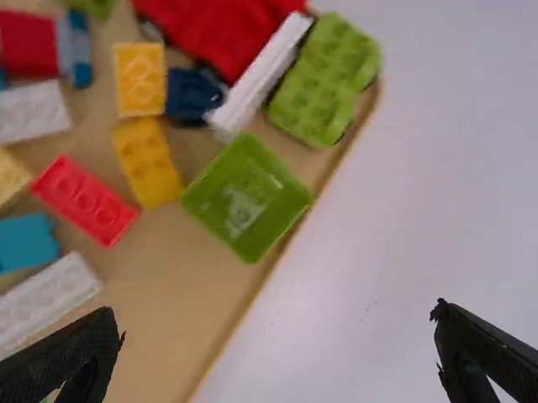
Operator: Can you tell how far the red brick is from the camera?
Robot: roughly 22.3cm
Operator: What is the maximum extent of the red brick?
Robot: roughly 6.6cm
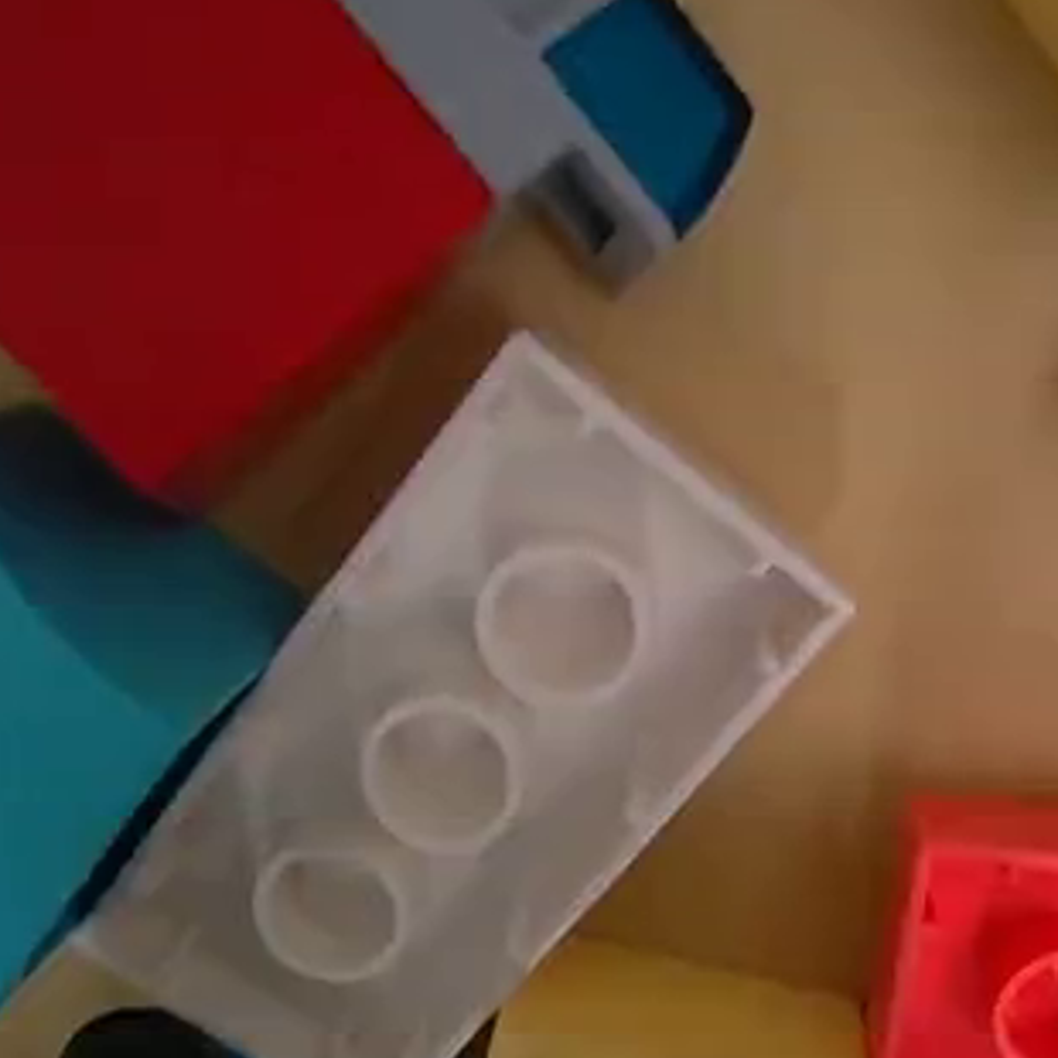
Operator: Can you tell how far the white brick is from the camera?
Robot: roughly 10.7cm
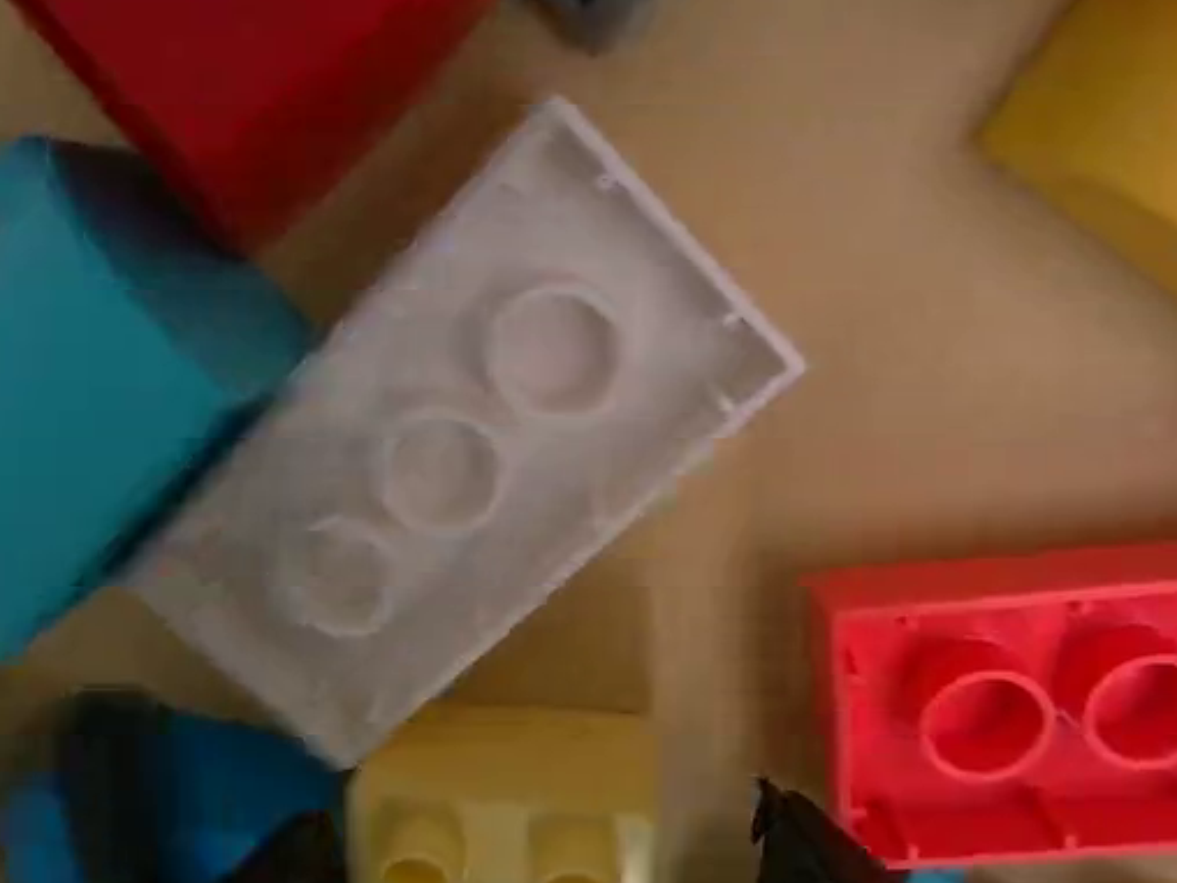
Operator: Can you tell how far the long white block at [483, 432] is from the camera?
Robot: roughly 8.6cm
